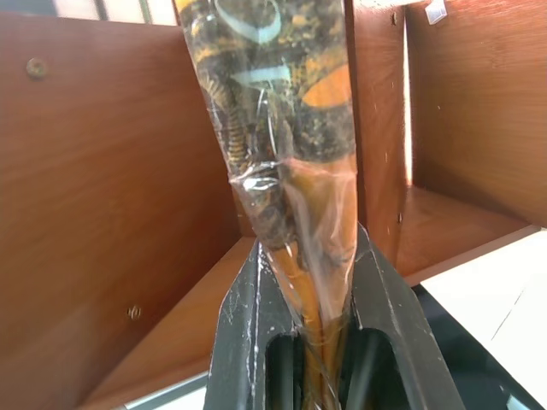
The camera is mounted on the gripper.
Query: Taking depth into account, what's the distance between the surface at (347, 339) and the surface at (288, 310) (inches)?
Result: Approximately 0.5 in
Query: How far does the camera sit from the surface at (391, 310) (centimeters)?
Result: Approximately 6.4 cm
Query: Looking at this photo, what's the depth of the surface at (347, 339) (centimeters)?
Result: Approximately 6.6 cm
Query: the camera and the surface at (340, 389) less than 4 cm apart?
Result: No
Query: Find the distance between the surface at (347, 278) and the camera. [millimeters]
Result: Approximately 66 mm
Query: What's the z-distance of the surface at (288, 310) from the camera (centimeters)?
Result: Approximately 6.4 cm
